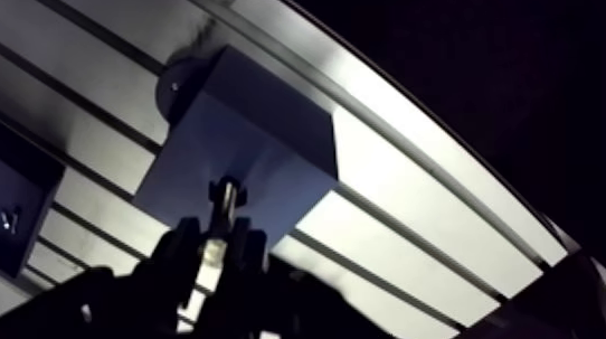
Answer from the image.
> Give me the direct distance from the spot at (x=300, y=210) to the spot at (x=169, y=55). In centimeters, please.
Estimated: 11.8 cm.
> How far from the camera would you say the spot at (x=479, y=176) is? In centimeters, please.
The depth is 27.4 cm.
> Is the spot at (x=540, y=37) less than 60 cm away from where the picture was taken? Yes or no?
no
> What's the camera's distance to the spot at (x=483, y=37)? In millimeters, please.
About 1134 mm.
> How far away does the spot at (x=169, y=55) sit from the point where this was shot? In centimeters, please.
About 23.4 cm.
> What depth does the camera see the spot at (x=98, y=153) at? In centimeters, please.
About 27.1 cm from the camera.
